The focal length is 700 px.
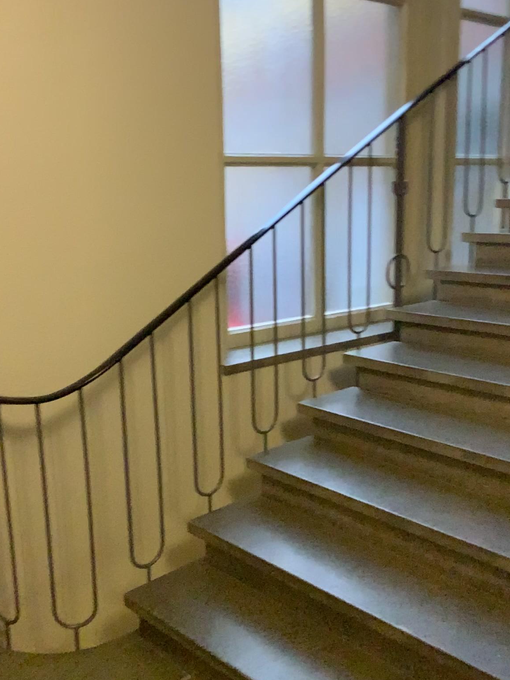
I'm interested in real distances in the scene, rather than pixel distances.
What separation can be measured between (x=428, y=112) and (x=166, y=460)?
245 centimetres

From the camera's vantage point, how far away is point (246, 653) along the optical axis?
215 centimetres

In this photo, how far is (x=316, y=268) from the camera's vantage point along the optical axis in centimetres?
329

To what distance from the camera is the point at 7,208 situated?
2370mm

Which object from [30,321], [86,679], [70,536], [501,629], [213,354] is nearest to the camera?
[501,629]

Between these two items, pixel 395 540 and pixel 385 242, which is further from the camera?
pixel 385 242

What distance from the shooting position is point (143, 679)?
7.41 ft

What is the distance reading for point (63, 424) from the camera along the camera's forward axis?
262 cm

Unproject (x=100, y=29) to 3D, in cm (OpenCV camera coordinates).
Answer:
(-55, -111, 250)

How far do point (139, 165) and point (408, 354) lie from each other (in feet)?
4.78

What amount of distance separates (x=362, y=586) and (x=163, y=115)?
185cm

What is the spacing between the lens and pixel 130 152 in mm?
2643

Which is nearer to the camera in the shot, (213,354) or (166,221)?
(166,221)

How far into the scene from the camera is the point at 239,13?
3186 millimetres

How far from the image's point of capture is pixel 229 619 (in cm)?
232

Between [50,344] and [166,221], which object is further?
[166,221]

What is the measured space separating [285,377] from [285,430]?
0.82 feet

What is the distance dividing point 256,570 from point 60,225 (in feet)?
4.60

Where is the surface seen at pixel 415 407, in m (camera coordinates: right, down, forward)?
(0.67, 0.28, 2.95)

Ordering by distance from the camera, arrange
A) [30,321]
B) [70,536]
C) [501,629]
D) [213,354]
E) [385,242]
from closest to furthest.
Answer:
[501,629] < [30,321] < [70,536] < [213,354] < [385,242]

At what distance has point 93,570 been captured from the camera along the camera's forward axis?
2.54 meters

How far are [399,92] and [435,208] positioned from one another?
68 cm

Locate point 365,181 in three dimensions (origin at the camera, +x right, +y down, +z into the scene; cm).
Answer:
(50, -72, 320)
